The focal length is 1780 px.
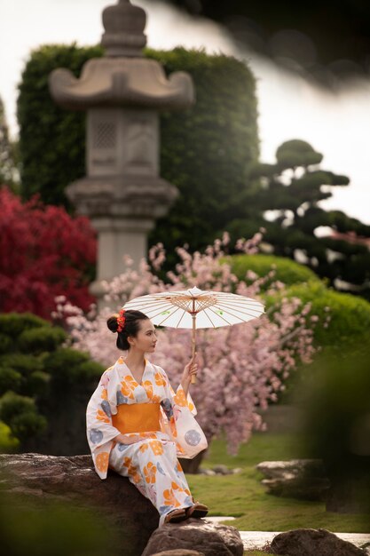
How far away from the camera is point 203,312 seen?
958cm

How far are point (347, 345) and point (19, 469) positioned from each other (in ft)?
40.7

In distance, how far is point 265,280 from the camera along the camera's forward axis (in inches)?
938

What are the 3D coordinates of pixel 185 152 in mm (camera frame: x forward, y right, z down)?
(31579, 16, -2231)

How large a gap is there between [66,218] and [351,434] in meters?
23.3

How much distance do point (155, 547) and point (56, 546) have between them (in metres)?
3.68

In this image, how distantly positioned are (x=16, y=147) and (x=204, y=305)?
29.9 meters

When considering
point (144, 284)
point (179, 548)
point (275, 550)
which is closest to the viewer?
point (179, 548)

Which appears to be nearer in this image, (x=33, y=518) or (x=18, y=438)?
(x=33, y=518)

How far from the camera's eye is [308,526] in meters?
11.6

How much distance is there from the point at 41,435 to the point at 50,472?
7.29 m

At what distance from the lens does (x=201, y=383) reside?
17.0 metres

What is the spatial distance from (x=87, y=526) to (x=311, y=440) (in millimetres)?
940

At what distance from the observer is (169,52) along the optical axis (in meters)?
32.1

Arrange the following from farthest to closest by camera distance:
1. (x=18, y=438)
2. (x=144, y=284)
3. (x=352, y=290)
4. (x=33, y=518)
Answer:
1. (x=352, y=290)
2. (x=144, y=284)
3. (x=18, y=438)
4. (x=33, y=518)

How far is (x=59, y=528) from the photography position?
4484 mm

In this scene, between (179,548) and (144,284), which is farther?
(144,284)

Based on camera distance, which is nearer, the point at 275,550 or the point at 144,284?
the point at 275,550

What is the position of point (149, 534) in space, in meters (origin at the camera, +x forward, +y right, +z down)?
(8.83, -0.18, 1.27)

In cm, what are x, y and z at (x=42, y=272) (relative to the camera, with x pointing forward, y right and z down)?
(2628, -211, -9)

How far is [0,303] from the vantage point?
26.1 m

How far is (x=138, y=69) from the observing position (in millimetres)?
26050

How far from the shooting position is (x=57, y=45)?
107 feet
